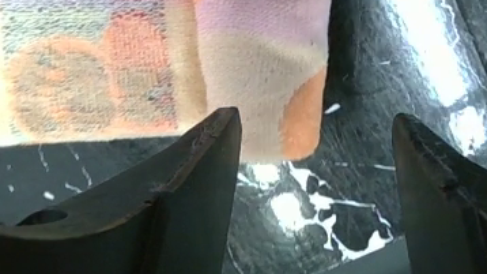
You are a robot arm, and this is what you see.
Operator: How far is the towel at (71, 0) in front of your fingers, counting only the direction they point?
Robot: approx. 1.9 in
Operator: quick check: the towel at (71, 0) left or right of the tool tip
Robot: left
